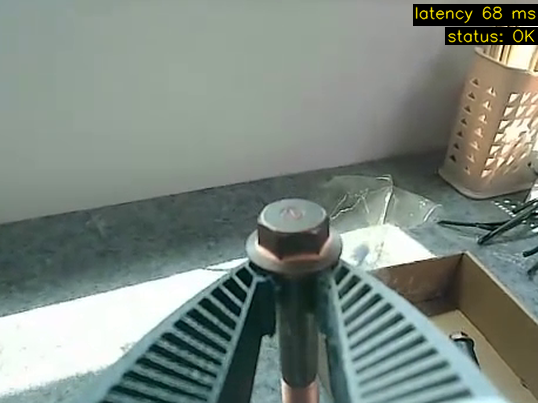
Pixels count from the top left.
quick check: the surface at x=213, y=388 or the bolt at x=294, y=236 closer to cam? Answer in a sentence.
The surface at x=213, y=388 is the nearer one.
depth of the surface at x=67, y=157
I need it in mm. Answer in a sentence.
It's 485 mm away.
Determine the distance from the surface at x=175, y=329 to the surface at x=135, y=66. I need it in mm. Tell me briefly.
Close to 401 mm.
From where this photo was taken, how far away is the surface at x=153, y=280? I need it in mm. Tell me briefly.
Maybe 445 mm.
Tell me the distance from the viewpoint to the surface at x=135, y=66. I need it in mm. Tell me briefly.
Depth: 466 mm.
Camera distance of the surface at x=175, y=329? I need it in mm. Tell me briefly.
About 104 mm from the camera.
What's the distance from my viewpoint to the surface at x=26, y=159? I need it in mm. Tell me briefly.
Close to 471 mm.
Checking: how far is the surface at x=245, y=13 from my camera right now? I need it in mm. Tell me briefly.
Roughly 479 mm.
